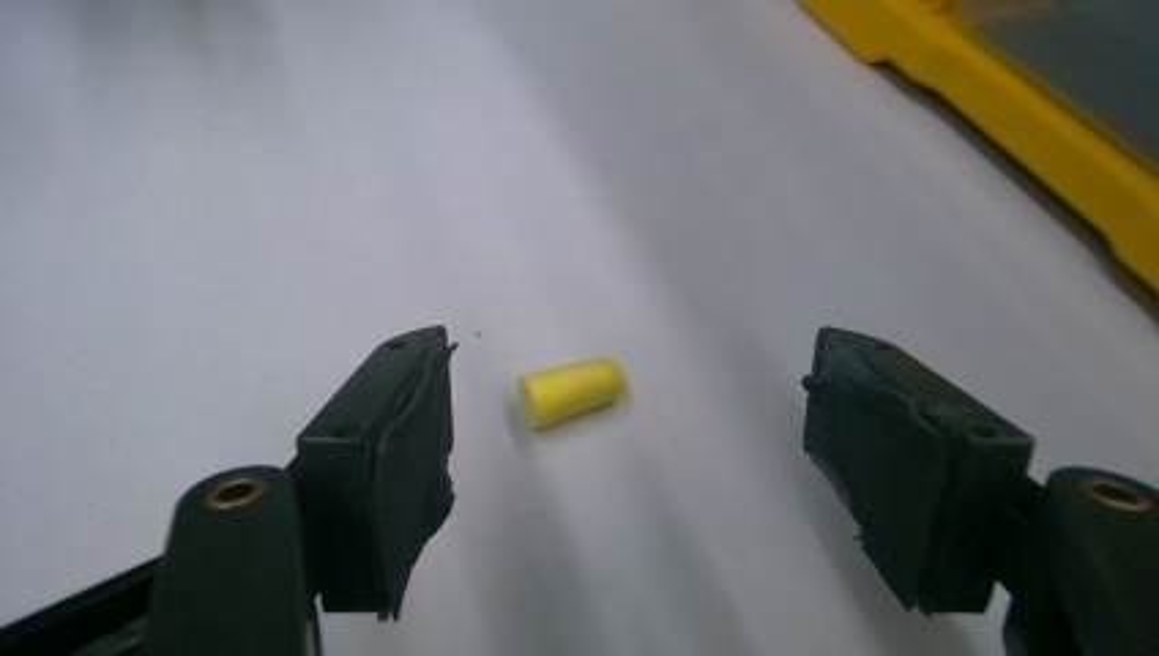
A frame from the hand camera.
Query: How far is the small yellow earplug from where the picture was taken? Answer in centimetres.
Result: 13.3
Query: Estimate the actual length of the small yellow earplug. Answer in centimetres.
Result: 2.5
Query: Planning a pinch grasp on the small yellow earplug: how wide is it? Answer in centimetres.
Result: 1.1
